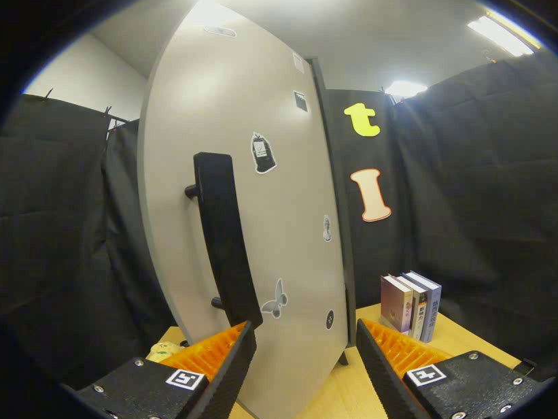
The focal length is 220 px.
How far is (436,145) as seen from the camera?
2.842 ft

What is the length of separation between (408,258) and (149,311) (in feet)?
4.350

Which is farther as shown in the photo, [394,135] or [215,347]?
[394,135]

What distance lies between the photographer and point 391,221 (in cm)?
101.3

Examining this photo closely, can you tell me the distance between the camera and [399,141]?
1.077 meters

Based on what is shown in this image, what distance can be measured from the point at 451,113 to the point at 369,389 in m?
1.283

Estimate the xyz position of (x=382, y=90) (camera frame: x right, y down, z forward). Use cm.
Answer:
(64.1, -93.4, 115.8)

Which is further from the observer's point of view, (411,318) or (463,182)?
(463,182)

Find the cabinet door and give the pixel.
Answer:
[247, 200]

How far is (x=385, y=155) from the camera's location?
1.064 meters

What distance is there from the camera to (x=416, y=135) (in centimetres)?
97.6

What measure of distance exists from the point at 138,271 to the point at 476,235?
5.010ft

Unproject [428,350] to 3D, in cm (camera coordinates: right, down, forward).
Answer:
(7.3, 8.0, 7.0)

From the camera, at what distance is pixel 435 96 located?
80.1 centimetres

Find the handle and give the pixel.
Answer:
(223,237)

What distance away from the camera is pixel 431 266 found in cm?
88.2

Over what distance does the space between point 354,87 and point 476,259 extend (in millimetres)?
1353

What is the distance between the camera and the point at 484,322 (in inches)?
21.44

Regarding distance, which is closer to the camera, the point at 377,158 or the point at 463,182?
the point at 463,182
